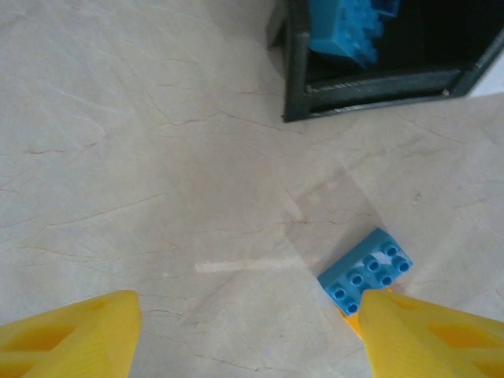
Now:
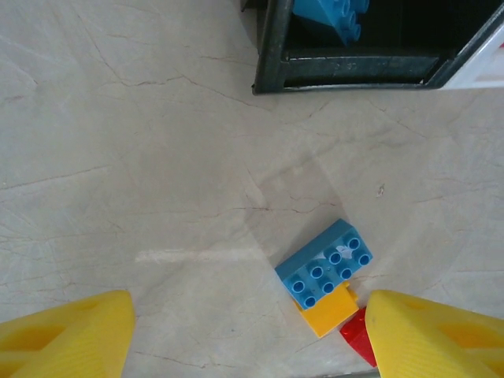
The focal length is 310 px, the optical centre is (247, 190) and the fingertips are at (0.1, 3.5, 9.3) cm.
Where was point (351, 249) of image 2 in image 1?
[390, 257]
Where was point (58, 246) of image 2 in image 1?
[128, 264]
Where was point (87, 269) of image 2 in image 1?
[151, 282]
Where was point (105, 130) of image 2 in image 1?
[160, 164]
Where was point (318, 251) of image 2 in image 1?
[357, 259]
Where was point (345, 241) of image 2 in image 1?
[382, 249]
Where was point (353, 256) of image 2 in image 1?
[392, 263]
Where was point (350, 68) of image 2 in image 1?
[370, 90]
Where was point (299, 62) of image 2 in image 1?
[320, 92]
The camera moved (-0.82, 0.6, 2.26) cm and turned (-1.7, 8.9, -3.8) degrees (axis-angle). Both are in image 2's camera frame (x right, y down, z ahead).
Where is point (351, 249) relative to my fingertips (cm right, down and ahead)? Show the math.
Match in image 1: (390, 257)
Lens distortion: small
Corrected for the turn = (390, 257) rotated by (1.7, -8.9, 3.8) degrees = (330, 251)
Parallax in x = 330 − 351 = -21 px
Pixels from centre = 330 − 247 = 83 px
Depth = (focal length × move right − pixels from centre × move ahead) / parallax = (310 × (-0.82) − 83 × 2.26) / (-21) = (-254.2 − 187.58) / (-21) = -441.78 / (-21) = 21.0 cm
Right of the camera = (x − centre x) × depth / focal length = (351 − 247) × 21.0 / 310 = 7.0 cm
Down from the camera = (y − centre y) × depth / focal length = (249 − 190) × 21.0 / 310 = 4.0 cm
From the fingertips = (right, down, depth) − fingertips = (7.0, 4.0, 21.0) − (0.1, 3.5, 9.3) = (6.9, 0.5, 11.7) cm
Between the fingers? no
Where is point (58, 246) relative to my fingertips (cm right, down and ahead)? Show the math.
Match in image 1: (128, 264)
Lens distortion: small
Corrected for the turn = (128, 264) rotated by (1.7, -8.9, 3.8) degrees = (65, 249)
Parallax in x = 65 − 58 = 7 px, too small to triangulate
Depth by eye ≈ 19.6 cm
Right of the camera ≈ -12.1 cm
Down from the camera ≈ 3.6 cm
From the fingertips = (right, down, depth) − fingertips = (-12.1, 3.6, 19.6) − (0.1, 3.5, 9.3) = (-12.2, 0.1, 10.3) cm
Between the fingers? no
